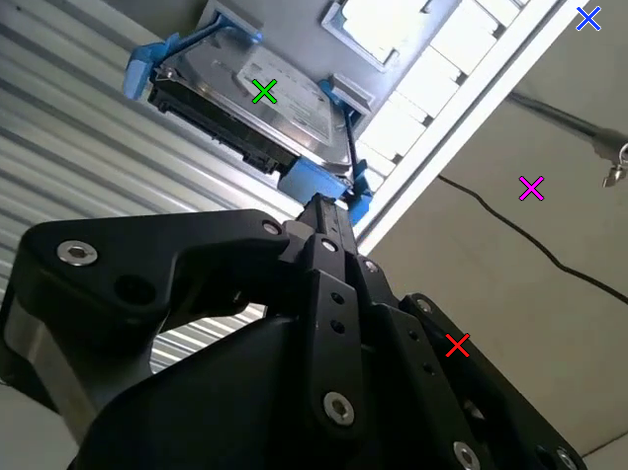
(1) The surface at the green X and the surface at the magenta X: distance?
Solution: approx 1.289 m
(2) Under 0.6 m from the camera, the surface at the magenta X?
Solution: No.
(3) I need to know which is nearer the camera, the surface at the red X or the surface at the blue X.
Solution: I'd say the surface at the red X.
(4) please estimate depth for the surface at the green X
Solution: Its depth is about 0.200 m.
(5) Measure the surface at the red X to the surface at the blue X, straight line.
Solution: About 1.282 m, straight-line.
